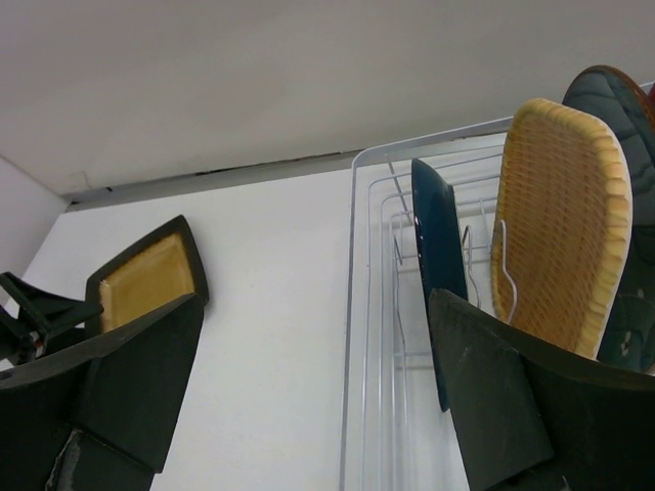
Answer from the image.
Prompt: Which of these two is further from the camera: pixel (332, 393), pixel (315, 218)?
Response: pixel (315, 218)

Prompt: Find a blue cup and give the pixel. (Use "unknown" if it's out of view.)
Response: unknown

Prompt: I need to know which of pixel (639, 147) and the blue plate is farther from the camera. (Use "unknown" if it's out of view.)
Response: the blue plate

